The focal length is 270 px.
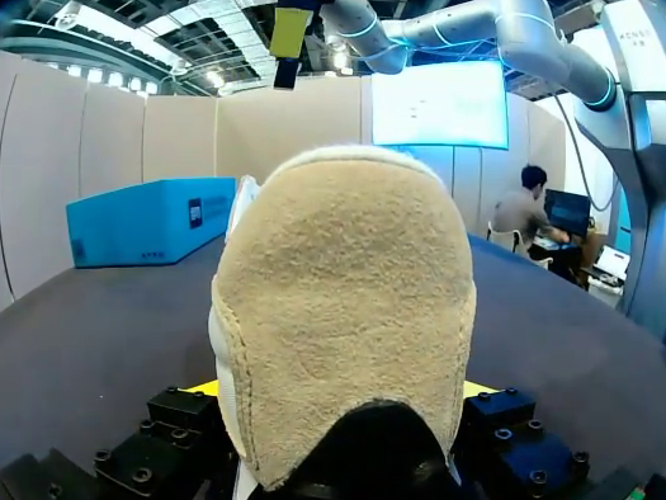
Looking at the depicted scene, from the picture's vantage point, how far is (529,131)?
182.3cm

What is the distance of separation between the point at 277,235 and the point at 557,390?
0.199 m

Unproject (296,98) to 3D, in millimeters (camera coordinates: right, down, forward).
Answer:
(-355, -1436, 2230)

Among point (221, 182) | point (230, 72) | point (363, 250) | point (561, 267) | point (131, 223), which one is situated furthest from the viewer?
point (230, 72)

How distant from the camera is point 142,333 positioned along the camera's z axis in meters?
0.191

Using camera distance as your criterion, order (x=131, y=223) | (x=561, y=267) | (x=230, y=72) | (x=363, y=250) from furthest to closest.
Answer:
(x=230, y=72), (x=561, y=267), (x=131, y=223), (x=363, y=250)

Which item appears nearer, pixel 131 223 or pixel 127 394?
pixel 127 394

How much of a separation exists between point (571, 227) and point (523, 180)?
66.7 centimetres

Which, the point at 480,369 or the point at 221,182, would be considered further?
the point at 221,182

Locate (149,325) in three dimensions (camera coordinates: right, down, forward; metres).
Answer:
(-0.177, 0.067, 0.205)

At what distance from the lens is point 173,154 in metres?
2.204

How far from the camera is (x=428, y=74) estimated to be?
156.4 cm

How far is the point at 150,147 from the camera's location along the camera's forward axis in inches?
78.66

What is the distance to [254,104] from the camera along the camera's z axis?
233.8cm

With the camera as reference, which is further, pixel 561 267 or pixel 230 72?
pixel 230 72

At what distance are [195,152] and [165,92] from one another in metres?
3.174

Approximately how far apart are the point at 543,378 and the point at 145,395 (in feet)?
0.892

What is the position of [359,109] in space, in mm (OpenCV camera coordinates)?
(221, -1241, 2130)

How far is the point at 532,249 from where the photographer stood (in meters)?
1.672

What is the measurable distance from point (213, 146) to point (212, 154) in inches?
3.35

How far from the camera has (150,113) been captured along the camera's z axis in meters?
1.880

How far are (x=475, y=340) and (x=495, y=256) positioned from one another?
0.315 m

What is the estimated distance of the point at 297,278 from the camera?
0.053 metres
